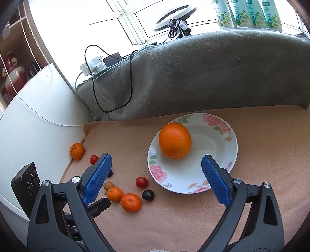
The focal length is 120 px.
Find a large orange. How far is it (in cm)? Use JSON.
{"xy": [174, 140], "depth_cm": 20.7}
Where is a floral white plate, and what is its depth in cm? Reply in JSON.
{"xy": [230, 152], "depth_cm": 17.4}
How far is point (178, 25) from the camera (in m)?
0.233
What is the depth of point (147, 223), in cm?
16.3
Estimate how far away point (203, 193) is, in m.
0.171
